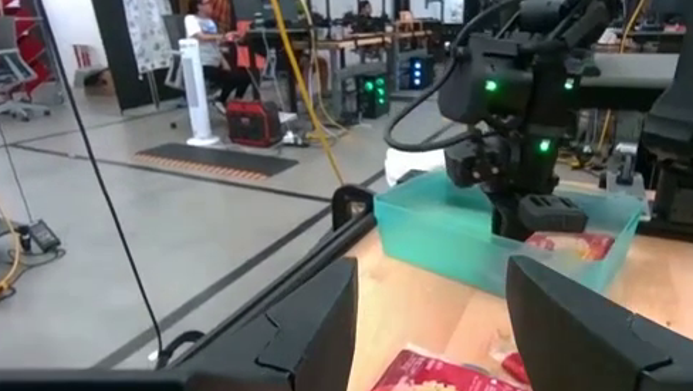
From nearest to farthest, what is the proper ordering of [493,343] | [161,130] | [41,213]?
1. [493,343]
2. [41,213]
3. [161,130]

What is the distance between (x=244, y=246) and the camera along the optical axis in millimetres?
2387

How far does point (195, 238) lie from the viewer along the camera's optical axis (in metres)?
2.524

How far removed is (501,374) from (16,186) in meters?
3.868

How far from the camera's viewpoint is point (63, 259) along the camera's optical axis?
237.5 cm

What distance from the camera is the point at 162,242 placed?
2.490 m

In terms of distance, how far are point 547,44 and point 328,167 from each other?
3.196m

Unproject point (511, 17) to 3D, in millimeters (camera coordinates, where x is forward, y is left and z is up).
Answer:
(412, -152, 163)

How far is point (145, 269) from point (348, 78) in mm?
2953

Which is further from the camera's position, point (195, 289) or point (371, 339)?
point (195, 289)

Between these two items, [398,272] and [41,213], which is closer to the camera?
[398,272]

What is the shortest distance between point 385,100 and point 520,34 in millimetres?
4560

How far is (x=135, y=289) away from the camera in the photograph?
2076 mm

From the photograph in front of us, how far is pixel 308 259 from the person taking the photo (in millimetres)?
496

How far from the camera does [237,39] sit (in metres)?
4.042

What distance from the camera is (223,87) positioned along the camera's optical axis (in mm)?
4391

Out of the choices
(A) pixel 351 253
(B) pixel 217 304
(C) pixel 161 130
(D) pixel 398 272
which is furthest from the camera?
(C) pixel 161 130

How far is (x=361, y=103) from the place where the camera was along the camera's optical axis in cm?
474.6

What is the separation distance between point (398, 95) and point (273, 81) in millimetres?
1657

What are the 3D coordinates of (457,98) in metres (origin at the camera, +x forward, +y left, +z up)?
(0.391, -0.097, 0.083)

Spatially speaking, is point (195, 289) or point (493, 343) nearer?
point (493, 343)

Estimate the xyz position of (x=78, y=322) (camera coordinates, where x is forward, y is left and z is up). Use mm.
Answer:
(1878, 1036, -493)

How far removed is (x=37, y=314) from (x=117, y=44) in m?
3.972
